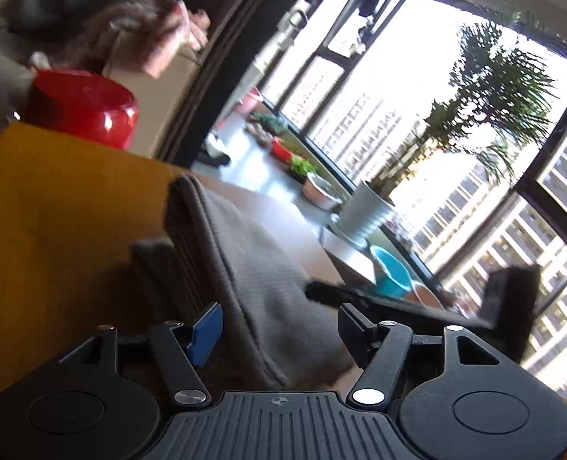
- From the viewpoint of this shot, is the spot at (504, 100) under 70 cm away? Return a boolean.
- false
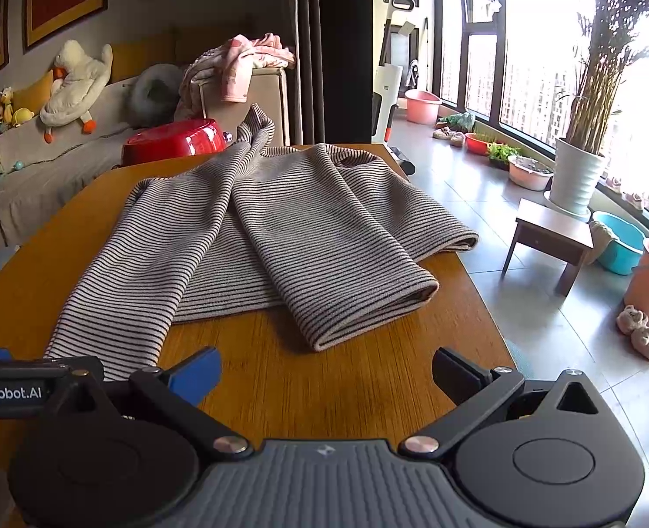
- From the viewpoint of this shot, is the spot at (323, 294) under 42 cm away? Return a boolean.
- true
